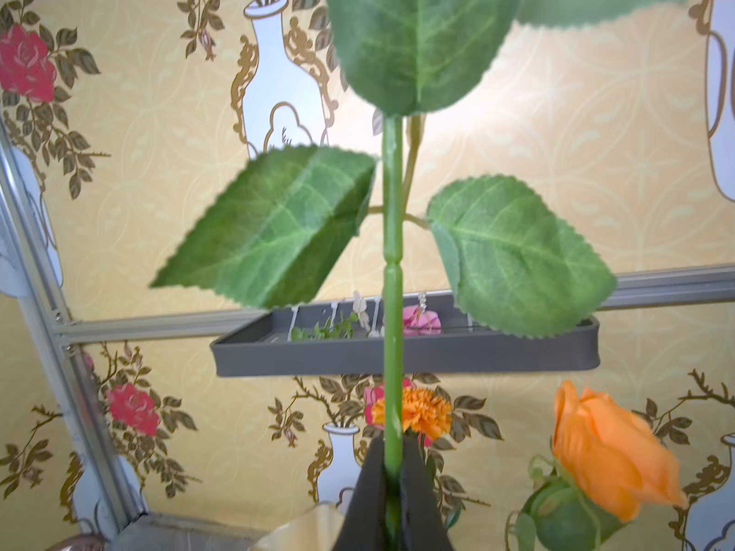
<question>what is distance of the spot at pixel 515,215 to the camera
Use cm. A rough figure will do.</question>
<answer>7 centimetres</answer>
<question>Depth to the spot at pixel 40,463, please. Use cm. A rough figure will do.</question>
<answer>62 centimetres</answer>
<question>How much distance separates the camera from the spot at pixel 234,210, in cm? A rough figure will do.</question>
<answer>7 centimetres</answer>
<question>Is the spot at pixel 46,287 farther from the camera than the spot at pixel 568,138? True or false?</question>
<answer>True</answer>
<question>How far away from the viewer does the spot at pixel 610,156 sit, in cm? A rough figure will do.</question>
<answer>34 centimetres</answer>
